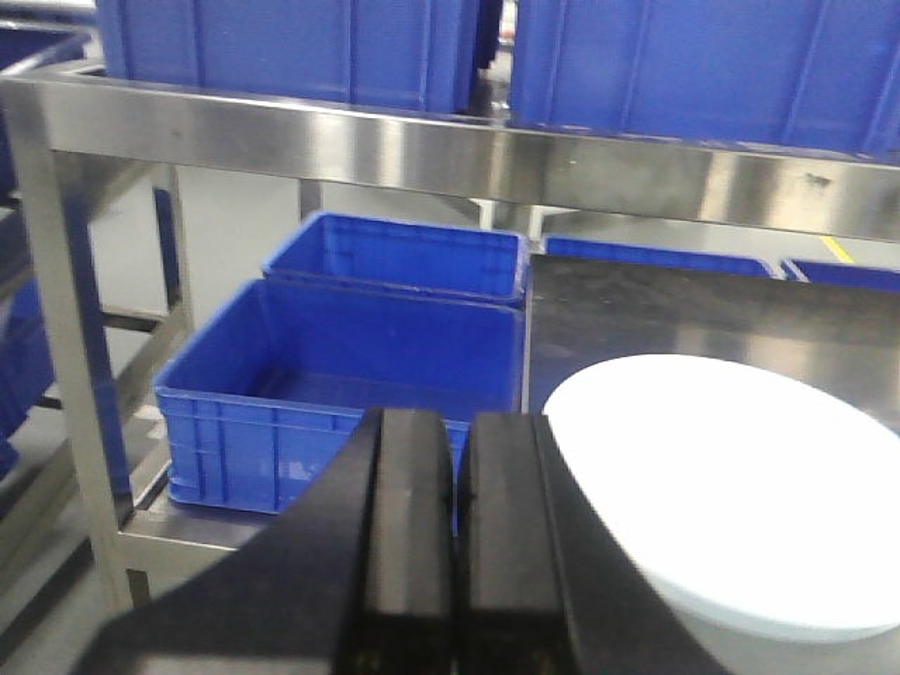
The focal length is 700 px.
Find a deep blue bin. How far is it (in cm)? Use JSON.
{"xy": [373, 52], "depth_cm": 58.7}
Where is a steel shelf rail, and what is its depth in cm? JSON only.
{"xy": [71, 116], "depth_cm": 59.7}
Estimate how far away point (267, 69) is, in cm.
60.2
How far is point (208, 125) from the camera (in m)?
0.584
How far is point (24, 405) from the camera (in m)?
1.297
